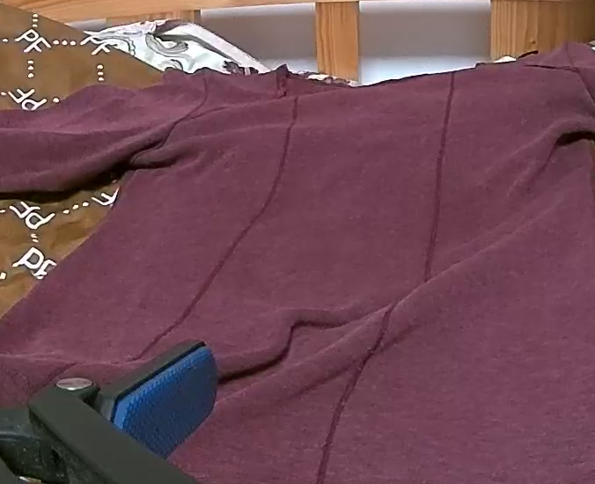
**Question:** Is the surface at (273, 403) nearer the camera than the surface at (400, 69), or is it the reverse?
A. the surface at (273, 403)
B. the surface at (400, 69)
**Answer:** A. the surface at (273, 403)

**Question:** Please determine how far apart the surface at (400, 69) and the surface at (416, 258) are.
A. 570 mm
B. 400 mm
**Answer:** B. 400 mm

**Question:** Determine whether the surface at (585, 216) or the surface at (353, 369) is closer to the camera.
A. the surface at (353, 369)
B. the surface at (585, 216)
**Answer:** A. the surface at (353, 369)

**Question:** closest to cam between the surface at (253, 285) and the surface at (523, 77)?
A. the surface at (523, 77)
B. the surface at (253, 285)
**Answer:** B. the surface at (253, 285)

